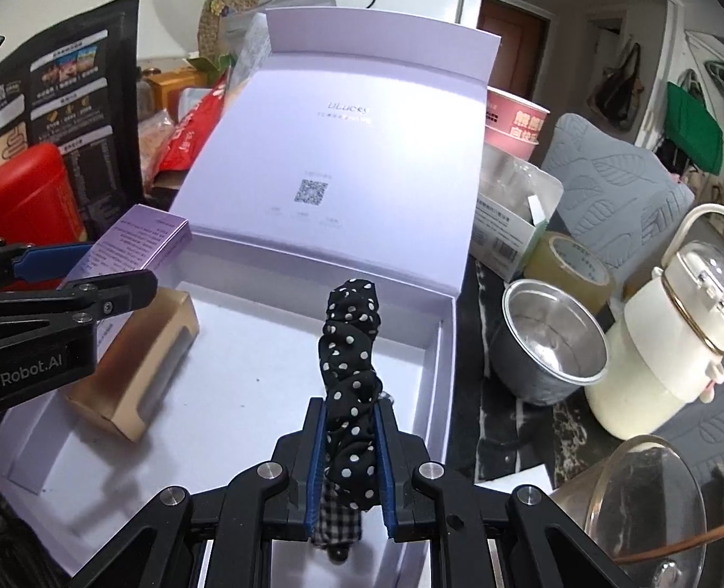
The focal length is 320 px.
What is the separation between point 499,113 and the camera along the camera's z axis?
0.932ft

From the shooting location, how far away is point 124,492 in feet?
0.39

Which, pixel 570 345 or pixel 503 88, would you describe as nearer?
pixel 570 345

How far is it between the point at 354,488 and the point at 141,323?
157 millimetres

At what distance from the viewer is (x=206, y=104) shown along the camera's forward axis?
0.843 feet

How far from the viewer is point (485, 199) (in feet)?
0.98

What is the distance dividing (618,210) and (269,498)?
575 mm

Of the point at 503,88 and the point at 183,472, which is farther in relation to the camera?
the point at 503,88

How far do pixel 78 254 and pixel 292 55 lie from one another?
0.27 m

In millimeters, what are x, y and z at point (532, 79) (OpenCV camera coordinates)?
(1824, -2334, 2530)

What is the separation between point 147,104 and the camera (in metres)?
0.32

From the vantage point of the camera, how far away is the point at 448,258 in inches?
7.83

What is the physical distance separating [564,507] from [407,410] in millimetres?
125

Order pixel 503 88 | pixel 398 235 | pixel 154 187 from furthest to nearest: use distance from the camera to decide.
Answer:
pixel 503 88 → pixel 154 187 → pixel 398 235

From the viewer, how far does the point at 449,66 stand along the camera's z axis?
243mm

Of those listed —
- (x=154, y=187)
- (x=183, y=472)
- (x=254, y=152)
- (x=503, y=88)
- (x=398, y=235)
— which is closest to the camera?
(x=183, y=472)

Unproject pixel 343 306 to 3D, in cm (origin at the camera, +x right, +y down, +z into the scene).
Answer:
(-0.8, 0.5, 13.8)

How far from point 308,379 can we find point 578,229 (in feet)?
1.74

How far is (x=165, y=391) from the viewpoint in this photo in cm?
17.3

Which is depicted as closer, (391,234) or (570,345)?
(391,234)

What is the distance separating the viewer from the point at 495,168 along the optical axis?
0.30m

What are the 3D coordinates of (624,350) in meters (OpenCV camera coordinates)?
(0.187, 0.035, 0.171)

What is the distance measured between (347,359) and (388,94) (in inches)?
9.03
